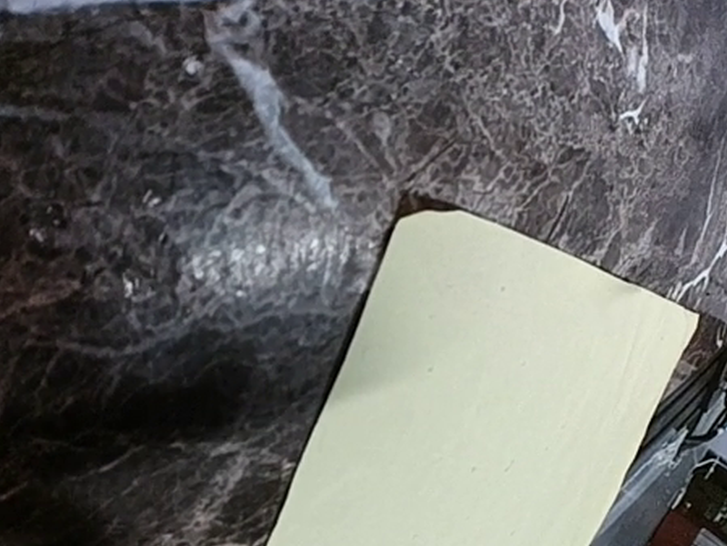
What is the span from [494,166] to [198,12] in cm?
7.6

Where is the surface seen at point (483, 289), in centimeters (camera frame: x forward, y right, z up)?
(13.7, 3.0, -0.4)

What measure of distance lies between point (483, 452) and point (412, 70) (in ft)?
0.422

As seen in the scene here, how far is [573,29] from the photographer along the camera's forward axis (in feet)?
0.409

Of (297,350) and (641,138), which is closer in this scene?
(297,350)

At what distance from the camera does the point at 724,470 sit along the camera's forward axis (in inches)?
28.49

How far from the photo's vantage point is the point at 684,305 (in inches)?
11.16

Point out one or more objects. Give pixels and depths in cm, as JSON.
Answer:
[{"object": "pale yellow music sheet", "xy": [476, 431], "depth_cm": 16.6}]

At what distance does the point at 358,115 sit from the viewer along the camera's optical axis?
9.4 centimetres

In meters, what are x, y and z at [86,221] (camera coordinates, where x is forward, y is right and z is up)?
(0.070, -0.038, 0.008)

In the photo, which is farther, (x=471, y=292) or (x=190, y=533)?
(x=471, y=292)

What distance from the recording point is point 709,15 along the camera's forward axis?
182 millimetres

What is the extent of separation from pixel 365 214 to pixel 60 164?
5.5 cm

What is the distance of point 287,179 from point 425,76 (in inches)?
1.34

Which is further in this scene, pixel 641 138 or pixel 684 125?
pixel 684 125

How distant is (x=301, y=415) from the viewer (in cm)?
11.3

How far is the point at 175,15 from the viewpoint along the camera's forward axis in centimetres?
6.7

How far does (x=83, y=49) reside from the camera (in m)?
0.061
